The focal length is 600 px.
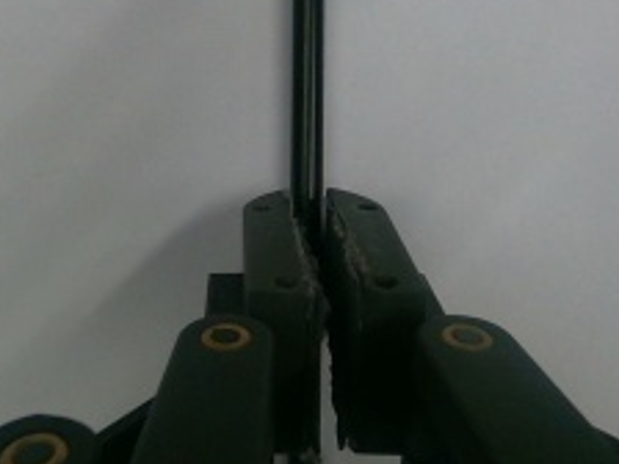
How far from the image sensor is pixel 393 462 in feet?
0.378

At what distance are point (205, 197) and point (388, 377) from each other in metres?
0.052

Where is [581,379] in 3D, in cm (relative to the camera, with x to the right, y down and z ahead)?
(5.1, 2.8, 11.9)

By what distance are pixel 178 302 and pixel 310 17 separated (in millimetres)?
60

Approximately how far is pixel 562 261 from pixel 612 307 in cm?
1.3

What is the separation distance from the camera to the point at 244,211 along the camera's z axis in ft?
0.361

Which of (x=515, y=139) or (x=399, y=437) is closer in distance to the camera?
(x=399, y=437)

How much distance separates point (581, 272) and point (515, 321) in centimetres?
1.6

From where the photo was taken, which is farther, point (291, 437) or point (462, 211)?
point (462, 211)

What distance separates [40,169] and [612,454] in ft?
0.327

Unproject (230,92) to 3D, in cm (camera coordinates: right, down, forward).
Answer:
(-1.5, -2.7, 11.3)

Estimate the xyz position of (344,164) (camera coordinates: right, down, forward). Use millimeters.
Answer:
(6, -13, 115)

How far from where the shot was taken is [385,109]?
11.6 centimetres

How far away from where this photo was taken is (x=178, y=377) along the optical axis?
0.209 ft

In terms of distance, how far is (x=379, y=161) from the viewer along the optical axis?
11.6cm

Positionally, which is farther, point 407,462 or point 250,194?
point 250,194

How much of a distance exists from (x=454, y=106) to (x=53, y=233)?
0.080 m

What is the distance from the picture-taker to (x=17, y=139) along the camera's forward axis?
10.9cm

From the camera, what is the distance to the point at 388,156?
0.381ft

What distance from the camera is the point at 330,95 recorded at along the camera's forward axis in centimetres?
11.5

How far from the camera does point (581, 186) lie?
0.392ft
